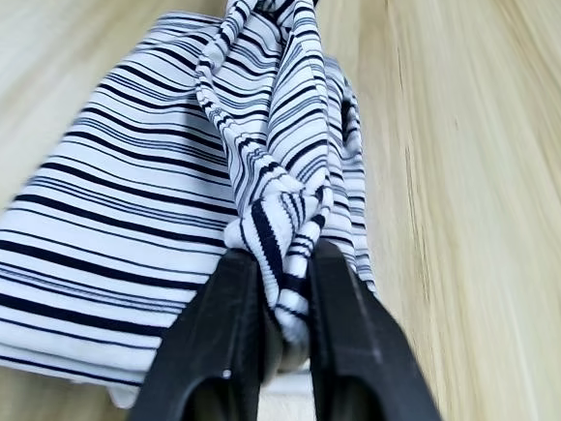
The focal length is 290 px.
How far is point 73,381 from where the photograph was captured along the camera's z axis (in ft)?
0.36

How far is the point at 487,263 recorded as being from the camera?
178 mm

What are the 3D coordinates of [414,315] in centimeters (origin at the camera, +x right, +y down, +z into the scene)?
(7.2, 5.6, 15.3)

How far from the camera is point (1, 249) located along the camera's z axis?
117mm

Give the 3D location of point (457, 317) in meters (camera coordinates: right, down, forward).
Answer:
(0.098, 0.059, 0.157)

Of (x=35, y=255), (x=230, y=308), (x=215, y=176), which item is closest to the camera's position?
(x=230, y=308)

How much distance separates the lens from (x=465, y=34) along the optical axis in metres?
0.33

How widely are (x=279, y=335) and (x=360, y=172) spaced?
0.436 feet

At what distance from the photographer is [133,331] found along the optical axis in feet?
0.38

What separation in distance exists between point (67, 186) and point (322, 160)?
0.12 metres

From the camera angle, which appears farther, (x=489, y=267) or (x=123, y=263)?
(x=489, y=267)

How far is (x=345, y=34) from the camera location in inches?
11.15

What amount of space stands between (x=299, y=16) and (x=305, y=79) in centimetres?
5.2

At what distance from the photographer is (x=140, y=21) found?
241mm

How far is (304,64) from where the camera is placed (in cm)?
15.4

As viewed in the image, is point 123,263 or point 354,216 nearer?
point 123,263

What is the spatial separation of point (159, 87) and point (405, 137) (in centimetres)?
17.4

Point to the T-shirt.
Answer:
(175, 198)
